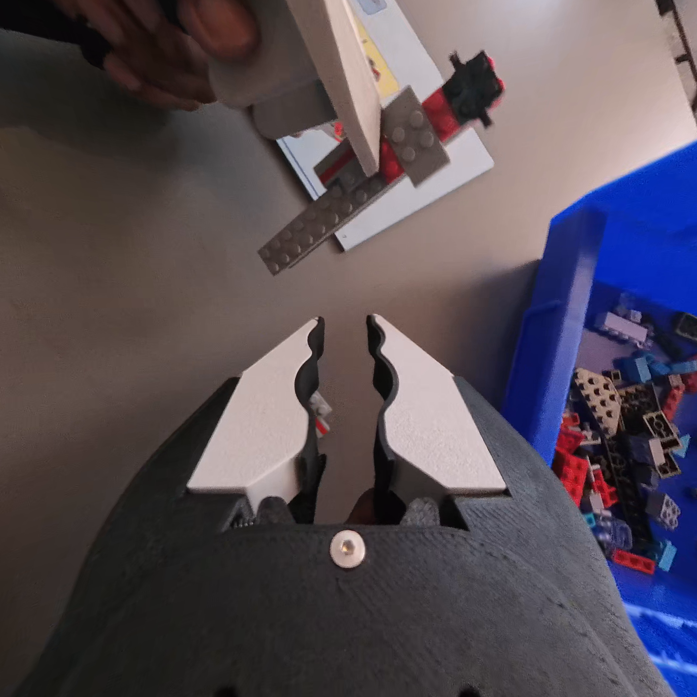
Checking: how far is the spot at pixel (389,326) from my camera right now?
12.4 cm.
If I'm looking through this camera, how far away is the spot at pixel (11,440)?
Roughly 15.7 cm from the viewpoint.
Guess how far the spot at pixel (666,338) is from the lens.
Approximately 20.9 cm.
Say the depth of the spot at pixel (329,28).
9.5 cm or so.
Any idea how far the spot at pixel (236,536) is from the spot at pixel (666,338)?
Around 29.6 cm, point to point.
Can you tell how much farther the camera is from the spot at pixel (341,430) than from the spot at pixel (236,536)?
Just about 13.0 cm.
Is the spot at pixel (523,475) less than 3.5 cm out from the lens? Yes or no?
No.
